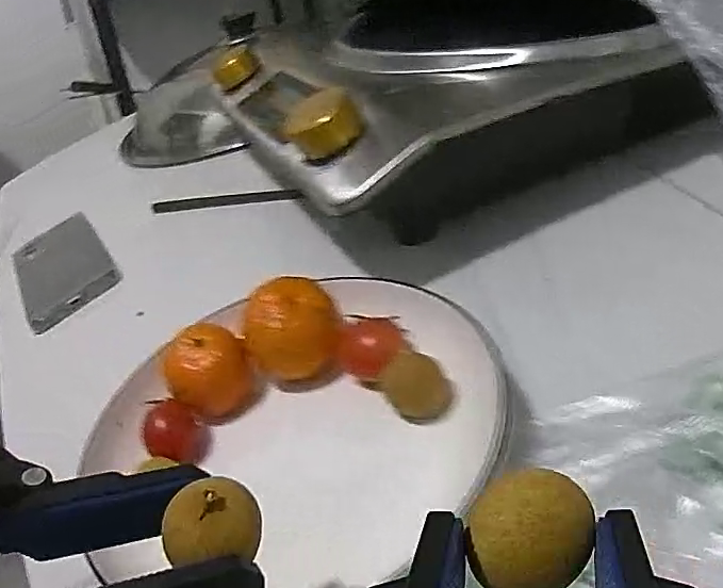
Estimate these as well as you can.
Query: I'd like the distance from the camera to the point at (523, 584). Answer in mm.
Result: About 108 mm
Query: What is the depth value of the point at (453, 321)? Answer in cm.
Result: About 26.5 cm
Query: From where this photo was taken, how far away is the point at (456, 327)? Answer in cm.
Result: About 26.3 cm
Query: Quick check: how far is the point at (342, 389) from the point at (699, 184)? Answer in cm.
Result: About 25.7 cm
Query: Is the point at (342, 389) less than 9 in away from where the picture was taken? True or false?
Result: False
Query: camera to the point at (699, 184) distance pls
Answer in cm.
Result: About 36.7 cm
